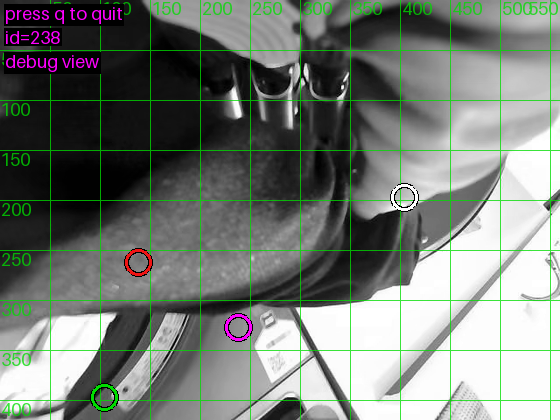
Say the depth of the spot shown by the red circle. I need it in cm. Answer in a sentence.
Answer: In this image, the depth of the spot shown by the red circle is roughly 8cm.
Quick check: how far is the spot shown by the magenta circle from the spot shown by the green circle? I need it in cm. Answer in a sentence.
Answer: A straight line from the spot shown by the magenta circle to the spot shown by the green circle would be 15cm long.
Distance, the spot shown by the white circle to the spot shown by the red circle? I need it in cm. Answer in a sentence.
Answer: The straight-line distance between the spot shown by the white circle and the spot shown by the red circle is 8cm.
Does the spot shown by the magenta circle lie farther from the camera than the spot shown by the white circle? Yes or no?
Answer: Yes.
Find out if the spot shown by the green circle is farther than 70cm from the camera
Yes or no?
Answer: No.
